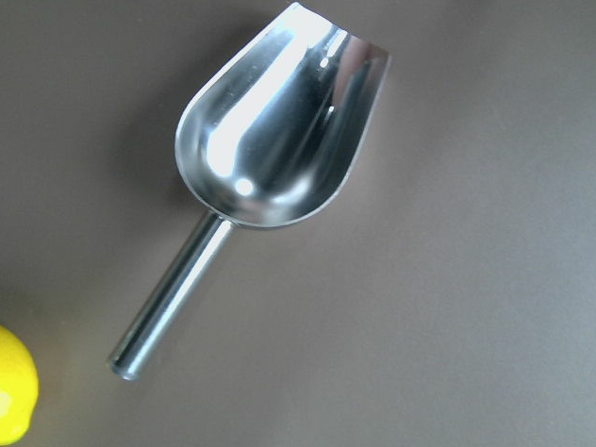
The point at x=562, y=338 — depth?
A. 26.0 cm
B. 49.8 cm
A
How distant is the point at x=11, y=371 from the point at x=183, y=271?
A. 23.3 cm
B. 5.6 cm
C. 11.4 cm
C
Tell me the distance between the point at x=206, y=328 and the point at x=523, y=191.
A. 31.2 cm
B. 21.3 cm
B
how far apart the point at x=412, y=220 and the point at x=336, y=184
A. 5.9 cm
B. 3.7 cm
A
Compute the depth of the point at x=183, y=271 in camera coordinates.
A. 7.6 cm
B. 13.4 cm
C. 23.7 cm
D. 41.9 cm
C
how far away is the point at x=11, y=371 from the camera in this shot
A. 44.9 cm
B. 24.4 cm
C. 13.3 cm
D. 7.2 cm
B
